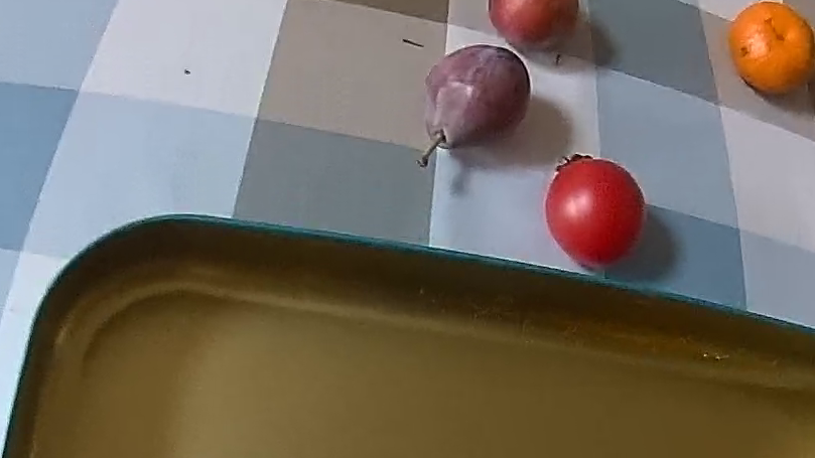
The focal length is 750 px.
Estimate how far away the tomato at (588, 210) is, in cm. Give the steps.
Actual size ≈ 3.3 cm
Edge pixels: (545, 202), (642, 222)
Size in pixels = sqrt((642 - 545)^2 + (222 - 202)^2) = 99 px
Depth = focal length * actual size / size in pixels = 750 * 3.3 / 99 = 25.0 cm
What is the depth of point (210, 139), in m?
0.242
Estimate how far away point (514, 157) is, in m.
0.267
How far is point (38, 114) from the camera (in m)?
0.232
